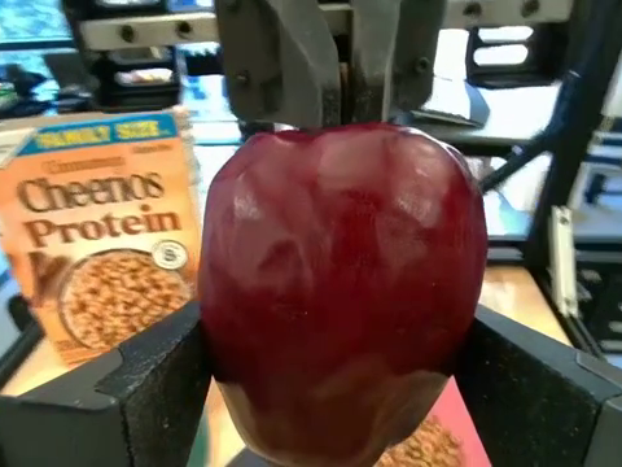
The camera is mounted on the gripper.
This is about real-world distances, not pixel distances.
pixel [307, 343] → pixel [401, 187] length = 35 millimetres
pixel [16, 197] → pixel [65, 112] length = 1837 millimetres
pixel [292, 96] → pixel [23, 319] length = 653 millimetres
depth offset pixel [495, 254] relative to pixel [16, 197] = 288 millimetres
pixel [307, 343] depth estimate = 83 millimetres
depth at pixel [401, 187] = 81 millimetres
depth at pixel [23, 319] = 607 millimetres
